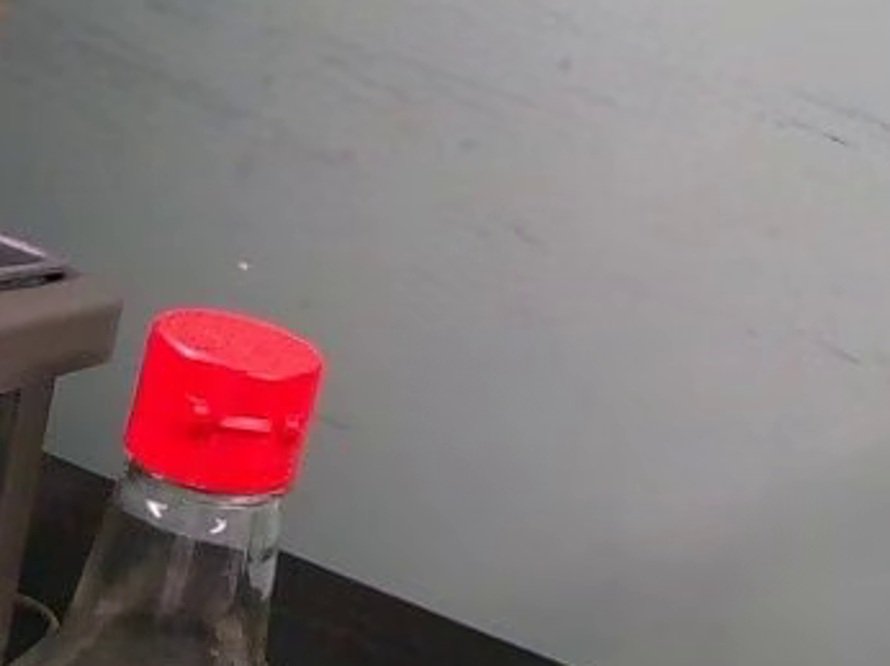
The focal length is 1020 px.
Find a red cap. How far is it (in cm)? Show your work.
Location: (227, 381)
Endpoints: (140, 382), (307, 424)
Span in the image = √((307 − 140)² + (424 − 382)²) = 172 px
Physical span ≈ 2.8 cm
Depth = focal length × physical span ÷ span in the image = 1020 × 2.8 ÷ 172 = 16.6 cm
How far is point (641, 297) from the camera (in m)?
0.704
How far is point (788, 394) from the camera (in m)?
0.706
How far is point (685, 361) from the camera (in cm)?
71.1
